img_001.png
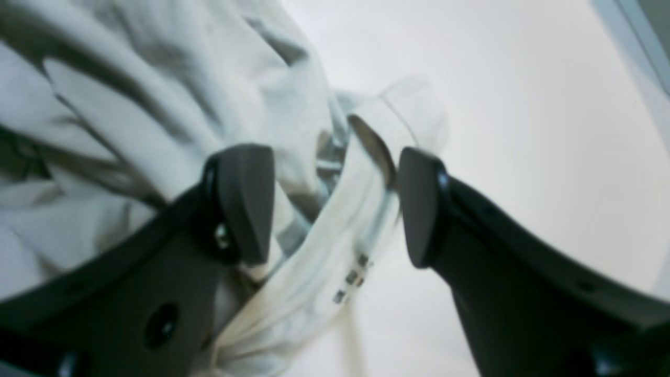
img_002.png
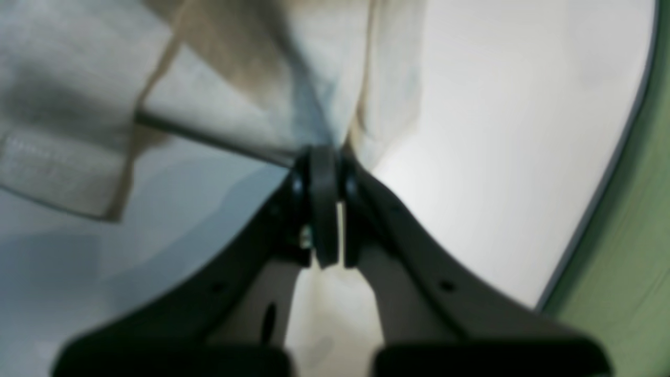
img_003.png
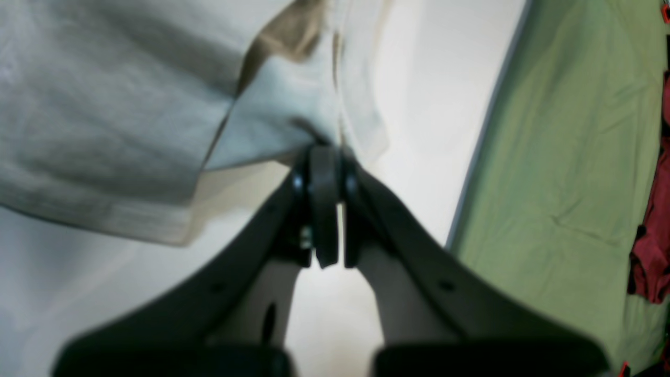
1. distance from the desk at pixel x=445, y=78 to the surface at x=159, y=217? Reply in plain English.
Around 210 mm, point to point.
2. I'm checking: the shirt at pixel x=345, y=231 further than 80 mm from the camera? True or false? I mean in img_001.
true
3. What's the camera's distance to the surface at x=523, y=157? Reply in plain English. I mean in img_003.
259 mm, roughly.
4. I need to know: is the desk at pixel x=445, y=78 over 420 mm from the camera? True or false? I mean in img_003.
false
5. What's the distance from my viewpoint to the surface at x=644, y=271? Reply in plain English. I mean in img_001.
Roughly 284 mm.
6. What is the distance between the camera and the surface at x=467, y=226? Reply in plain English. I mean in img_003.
Maybe 240 mm.
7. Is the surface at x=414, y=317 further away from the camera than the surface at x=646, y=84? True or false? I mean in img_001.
false
